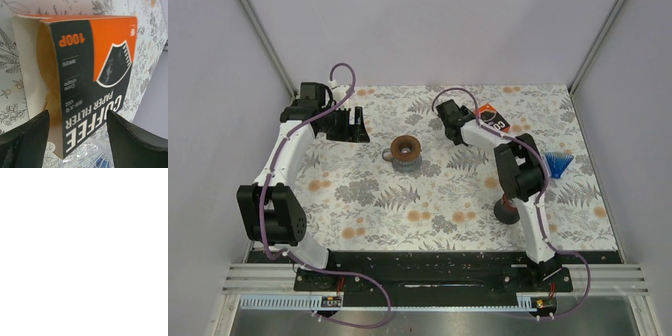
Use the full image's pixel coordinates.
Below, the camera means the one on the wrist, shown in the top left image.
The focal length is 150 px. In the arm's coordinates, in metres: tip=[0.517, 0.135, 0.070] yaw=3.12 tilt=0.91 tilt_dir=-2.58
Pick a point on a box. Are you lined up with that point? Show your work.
Box: at (89, 73)
Spot straight below the gripper: (77, 114)
Error right in the image ≈ 0.010 m
Error up in the image ≈ 0.040 m
Image right, in the arm's axes = (cos(yaw), sin(yaw)) = (cos(3.12), sin(3.12)) = (-1.000, 0.022)
Image up, in the arm's axes = (-sin(yaw), cos(yaw)) = (-0.022, -1.000)
Move = error right * image right + error up * image up = 0.010 * (-1.000, 0.022) + 0.040 * (-0.022, -1.000) = (-0.011, -0.040) m
New position = tip + move = (0.517, 0.135) + (-0.011, -0.040) = (0.506, 0.095) m
Distance to move = sqrt((-0.011)^2 + (-0.040)^2) = 0.041 m
Lined up (within 0.02 m)? 0.041 >= 0.02, so no
